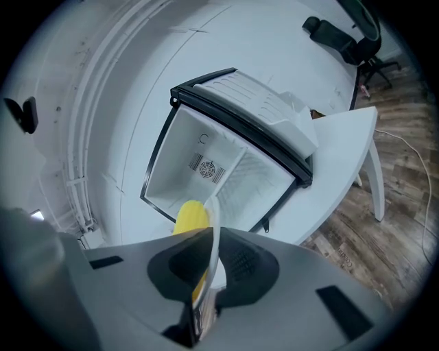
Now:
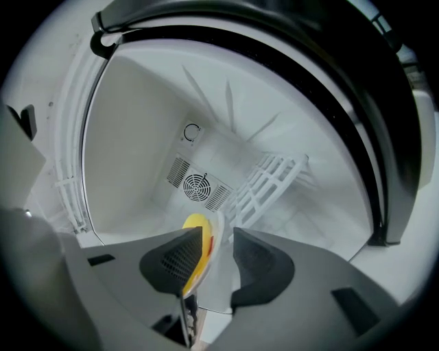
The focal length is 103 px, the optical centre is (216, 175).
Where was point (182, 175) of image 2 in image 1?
[198, 162]
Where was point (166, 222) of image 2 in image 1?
[187, 193]
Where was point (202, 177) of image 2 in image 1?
[210, 162]
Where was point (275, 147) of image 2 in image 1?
[240, 145]
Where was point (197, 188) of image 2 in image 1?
[207, 169]
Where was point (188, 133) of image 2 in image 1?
[202, 139]
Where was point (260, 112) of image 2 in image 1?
[231, 137]
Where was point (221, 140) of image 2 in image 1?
[220, 143]
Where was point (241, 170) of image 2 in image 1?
[231, 158]
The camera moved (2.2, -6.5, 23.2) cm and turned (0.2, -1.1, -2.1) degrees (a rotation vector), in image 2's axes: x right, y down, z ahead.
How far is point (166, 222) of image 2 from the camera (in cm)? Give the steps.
In image 1: (187, 193)
Lens distortion: too large to triangulate
Depth by eye: about 32.2 cm
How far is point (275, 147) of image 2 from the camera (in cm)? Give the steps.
In image 1: (240, 145)
Lens distortion: too large to triangulate
Depth by eye: about 11.9 cm
